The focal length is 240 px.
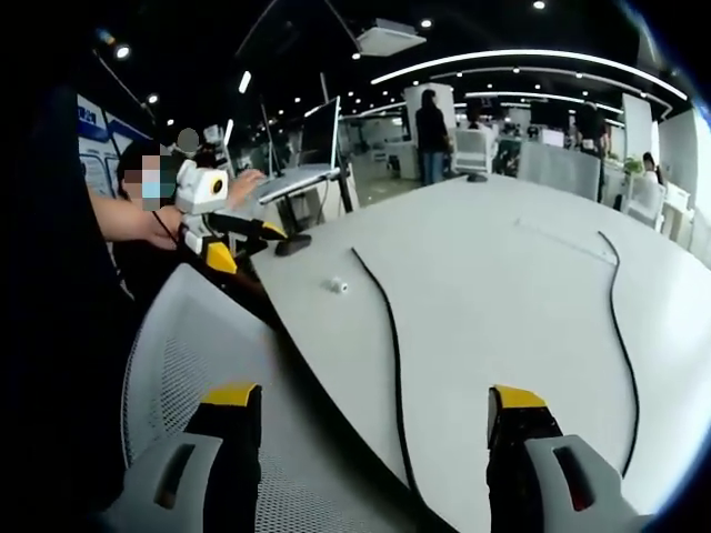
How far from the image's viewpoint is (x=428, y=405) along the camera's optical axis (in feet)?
0.685

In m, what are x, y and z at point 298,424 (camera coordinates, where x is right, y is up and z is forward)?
(-0.077, -0.167, 0.217)

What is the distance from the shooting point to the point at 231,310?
32.7 centimetres

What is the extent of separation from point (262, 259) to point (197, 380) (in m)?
0.443

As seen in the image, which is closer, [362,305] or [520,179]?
[362,305]

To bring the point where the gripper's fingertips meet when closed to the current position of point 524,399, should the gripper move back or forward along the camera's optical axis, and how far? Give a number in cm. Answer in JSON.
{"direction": "back", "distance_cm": 4.9}

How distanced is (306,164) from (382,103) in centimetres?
519.8

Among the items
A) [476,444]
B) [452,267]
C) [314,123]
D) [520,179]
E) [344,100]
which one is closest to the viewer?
[476,444]

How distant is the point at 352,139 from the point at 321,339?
551.2 cm

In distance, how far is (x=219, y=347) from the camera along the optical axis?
0.246m

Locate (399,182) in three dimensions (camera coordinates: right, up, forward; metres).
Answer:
(0.599, 1.712, 4.042)

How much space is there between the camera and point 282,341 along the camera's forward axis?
364 mm

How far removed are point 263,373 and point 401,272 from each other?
28.2 centimetres

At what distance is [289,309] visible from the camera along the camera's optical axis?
0.382m

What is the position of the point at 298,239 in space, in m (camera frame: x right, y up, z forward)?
(-0.173, 0.093, 0.574)

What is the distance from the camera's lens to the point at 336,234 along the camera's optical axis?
611 mm

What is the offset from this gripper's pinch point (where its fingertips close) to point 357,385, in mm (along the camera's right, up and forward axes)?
(-15, -62, 119)

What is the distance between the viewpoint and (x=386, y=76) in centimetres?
384.3

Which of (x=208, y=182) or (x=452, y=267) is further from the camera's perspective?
(x=452, y=267)

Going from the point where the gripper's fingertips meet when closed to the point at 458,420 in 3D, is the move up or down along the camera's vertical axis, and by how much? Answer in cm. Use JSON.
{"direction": "down", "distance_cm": 8.0}

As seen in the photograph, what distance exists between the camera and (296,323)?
350 mm

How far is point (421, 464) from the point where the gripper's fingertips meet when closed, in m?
0.121

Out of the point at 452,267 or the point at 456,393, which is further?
the point at 452,267

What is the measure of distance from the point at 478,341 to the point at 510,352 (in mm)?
45

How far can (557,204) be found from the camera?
1.999 ft

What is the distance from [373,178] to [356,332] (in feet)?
15.631

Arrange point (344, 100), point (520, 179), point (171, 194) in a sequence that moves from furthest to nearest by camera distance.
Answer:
1. point (344, 100)
2. point (520, 179)
3. point (171, 194)
